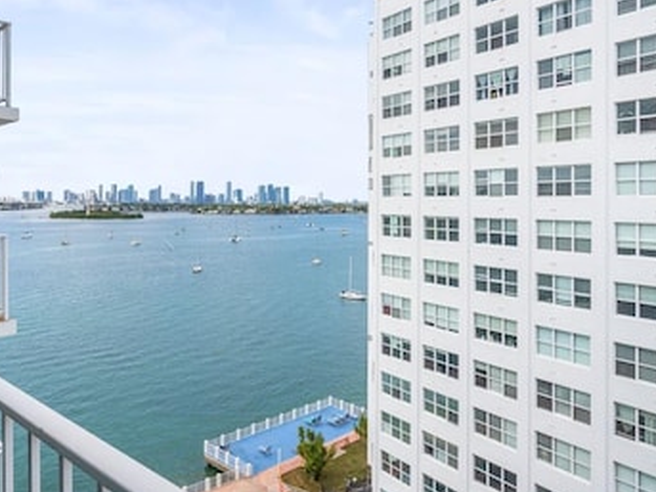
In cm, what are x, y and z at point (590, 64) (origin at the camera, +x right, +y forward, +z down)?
(700, 1702, -502)

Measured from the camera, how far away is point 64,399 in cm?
2119

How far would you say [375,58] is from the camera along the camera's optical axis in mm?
21626

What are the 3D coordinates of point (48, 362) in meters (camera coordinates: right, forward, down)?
(-12.09, 24.18, 5.04)

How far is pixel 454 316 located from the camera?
778 inches

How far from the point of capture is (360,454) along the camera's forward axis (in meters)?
24.2

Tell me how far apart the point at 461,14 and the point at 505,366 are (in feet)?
35.9

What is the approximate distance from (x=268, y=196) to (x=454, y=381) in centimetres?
4785

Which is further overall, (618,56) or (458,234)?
(458,234)

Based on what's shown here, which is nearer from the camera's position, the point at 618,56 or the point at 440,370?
the point at 618,56

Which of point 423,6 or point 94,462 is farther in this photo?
point 423,6

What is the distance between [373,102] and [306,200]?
134ft

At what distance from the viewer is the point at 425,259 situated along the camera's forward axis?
67.6 ft

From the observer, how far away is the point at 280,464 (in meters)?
21.0

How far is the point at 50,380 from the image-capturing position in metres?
22.7

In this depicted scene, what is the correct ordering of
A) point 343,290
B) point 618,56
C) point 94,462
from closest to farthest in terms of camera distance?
point 94,462, point 618,56, point 343,290

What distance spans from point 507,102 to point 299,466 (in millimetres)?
13677

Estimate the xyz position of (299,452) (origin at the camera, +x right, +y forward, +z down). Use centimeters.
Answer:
(-109, 2029, 686)

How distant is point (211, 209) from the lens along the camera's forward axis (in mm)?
61120

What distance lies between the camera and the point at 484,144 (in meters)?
19.0

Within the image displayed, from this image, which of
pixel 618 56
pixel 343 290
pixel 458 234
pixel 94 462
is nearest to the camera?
pixel 94 462

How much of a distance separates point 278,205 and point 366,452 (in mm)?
46757

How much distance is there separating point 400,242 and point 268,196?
45260 millimetres
